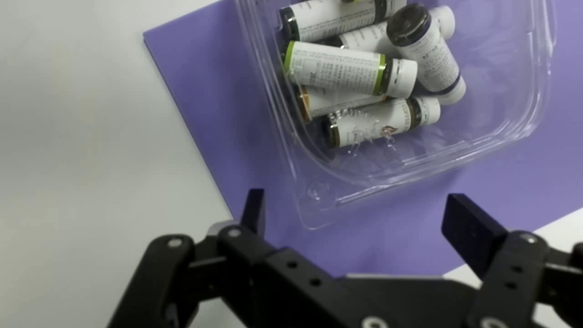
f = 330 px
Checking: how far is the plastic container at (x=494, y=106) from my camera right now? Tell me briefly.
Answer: That's 0.256 meters.
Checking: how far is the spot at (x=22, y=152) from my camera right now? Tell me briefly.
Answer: That's 0.213 meters.
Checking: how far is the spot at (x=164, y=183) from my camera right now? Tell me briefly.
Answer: That's 0.230 meters.
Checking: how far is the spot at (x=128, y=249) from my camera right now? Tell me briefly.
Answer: That's 0.237 meters.
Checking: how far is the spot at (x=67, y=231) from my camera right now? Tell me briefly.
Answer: That's 0.228 meters.
